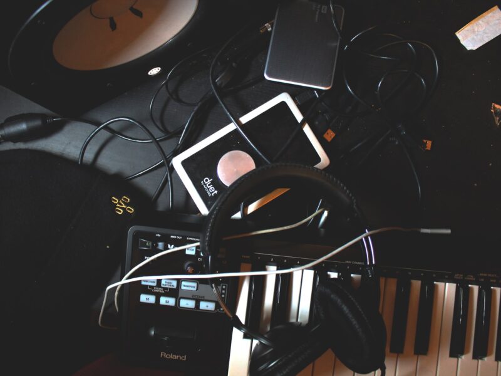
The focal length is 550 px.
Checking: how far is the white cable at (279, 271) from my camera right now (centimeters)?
Its depth is about 61.1 cm.
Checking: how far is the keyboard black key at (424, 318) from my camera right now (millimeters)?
The keyboard black key at (424, 318) sits about 709 mm away.
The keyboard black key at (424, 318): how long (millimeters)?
My estimate is 95 mm.
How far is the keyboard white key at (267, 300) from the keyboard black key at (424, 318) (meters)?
About 0.204 m, straight-line.
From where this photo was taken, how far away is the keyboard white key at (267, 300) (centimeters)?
68.7 cm from the camera.
